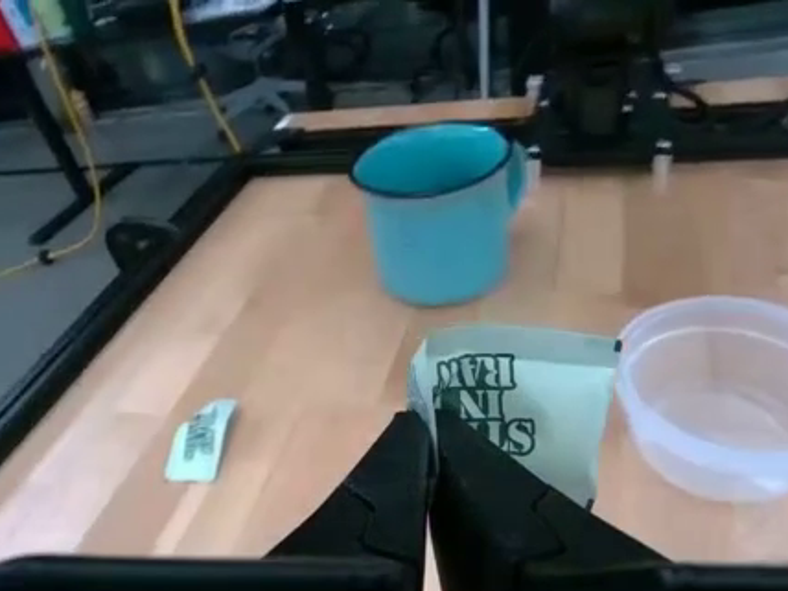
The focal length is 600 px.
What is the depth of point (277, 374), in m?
0.413
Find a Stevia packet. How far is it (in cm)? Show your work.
Location: (518, 409)
Edge pixels: (410, 390), (604, 423)
Span in pixels = sqrt((604 - 410)^2 + (423 - 390)^2) = 197 px
True span ≈ 3.6 cm
Distance = focal length * true span / span in pixels = 600 * 3.6 / 197 = 11.0 cm
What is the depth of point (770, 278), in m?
0.389
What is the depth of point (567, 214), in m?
0.490
